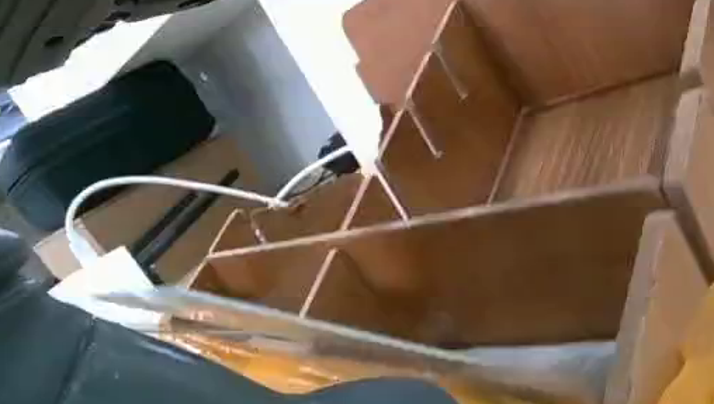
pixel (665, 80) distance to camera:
176 millimetres
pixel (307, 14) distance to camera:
450 millimetres
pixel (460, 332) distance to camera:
154 millimetres
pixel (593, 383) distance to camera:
82 millimetres
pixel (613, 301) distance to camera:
112 millimetres
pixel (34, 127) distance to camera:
688 millimetres
